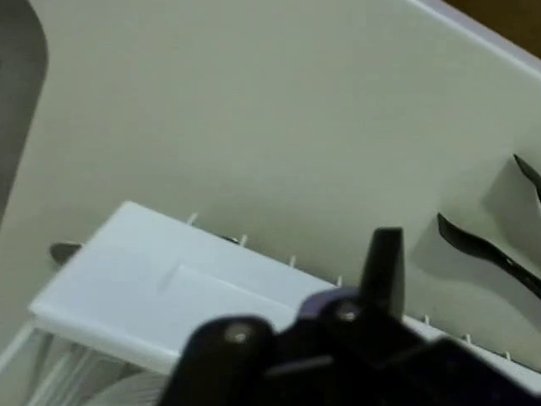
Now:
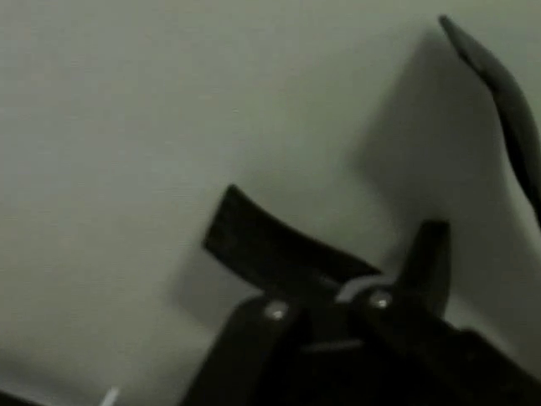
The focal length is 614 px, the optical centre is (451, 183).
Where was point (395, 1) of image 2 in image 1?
[498, 149]
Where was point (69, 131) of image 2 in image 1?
[385, 197]
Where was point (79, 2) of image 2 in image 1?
[396, 156]
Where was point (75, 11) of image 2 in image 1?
[394, 159]
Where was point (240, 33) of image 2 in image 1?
[447, 162]
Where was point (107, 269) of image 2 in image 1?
hidden
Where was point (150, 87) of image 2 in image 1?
[415, 181]
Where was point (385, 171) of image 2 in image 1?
[494, 205]
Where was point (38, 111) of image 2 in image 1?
[376, 191]
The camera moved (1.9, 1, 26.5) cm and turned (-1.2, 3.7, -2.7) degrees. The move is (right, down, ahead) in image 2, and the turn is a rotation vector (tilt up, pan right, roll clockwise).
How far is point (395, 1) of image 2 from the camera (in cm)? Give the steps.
In image 1: (498, 149)
Lens distortion: small
Without the rotation = (498, 149) rotated by (1.2, -3.7, 2.7) degrees = (460, 138)
Disparity in y = 138 − 1 = 137 px
Pixels from centre = 138 − 183 = -45 px
Depth = (focal length × move down − pixels from centre × move ahead) / disparity = (614 × 1 − (-45) × 26.5) / 137 = (614 − (-1192.5)) / 137 = 1806.5 / 137 = 13.2 cm
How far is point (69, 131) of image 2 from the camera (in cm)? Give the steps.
In image 1: (385, 197)
Lens distortion: small
Without the rotation = (385, 197) rotated by (1.2, -3.7, 2.7) degrees = (344, 180)
Disparity in x = 344 − 69 = 275 px
Pixels from centre = 344 − 451 = -107 px
Depth = (focal length × move right − pixels from centre × move ahead) / disparity = (614 × 1.9 − (-107) × 26.5) / 275 = (1166.6 − (-2835.5)) / 275 = 4002.1 / 275 = 14.6 cm
